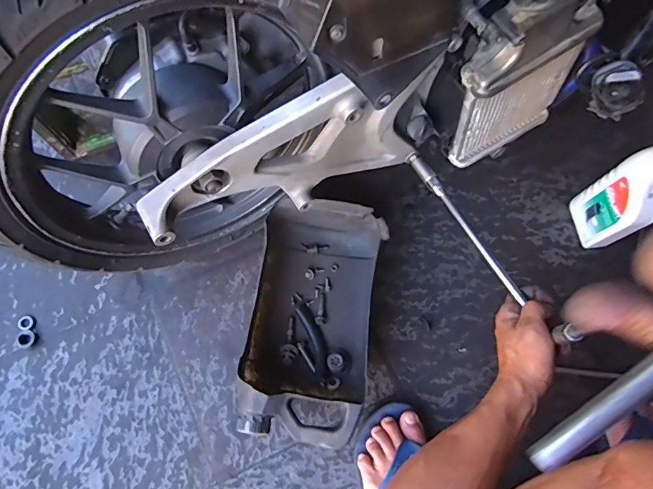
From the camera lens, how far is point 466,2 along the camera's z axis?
42.7 centimetres

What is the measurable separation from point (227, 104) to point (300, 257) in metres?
0.305

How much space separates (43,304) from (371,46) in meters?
0.621

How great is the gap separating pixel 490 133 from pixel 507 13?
0.566 feet

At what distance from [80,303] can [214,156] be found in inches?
15.39

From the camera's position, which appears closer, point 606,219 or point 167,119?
point 167,119

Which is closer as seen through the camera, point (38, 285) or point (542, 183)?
point (38, 285)

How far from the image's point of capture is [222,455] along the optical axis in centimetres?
60.6

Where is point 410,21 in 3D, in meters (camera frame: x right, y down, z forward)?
(0.072, -0.191, 0.379)

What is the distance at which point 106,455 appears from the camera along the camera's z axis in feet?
1.953

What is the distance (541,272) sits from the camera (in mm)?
721

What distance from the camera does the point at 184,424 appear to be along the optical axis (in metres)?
0.618

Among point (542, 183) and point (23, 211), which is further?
point (542, 183)

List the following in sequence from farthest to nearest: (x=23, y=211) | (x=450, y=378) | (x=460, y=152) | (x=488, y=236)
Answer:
1. (x=488, y=236)
2. (x=450, y=378)
3. (x=460, y=152)
4. (x=23, y=211)

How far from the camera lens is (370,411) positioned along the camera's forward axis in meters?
0.639

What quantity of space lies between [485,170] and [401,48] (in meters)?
0.433

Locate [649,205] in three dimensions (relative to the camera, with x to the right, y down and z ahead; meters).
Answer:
(0.446, -0.053, 0.621)

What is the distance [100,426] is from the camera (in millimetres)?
609

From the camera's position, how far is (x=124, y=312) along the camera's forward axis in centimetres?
66.9

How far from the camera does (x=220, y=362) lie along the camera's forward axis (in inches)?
25.53

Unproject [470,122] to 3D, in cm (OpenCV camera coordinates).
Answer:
(16.3, -13.7, 50.2)

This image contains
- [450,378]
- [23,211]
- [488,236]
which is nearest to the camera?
[23,211]

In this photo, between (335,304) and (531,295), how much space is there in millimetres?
285
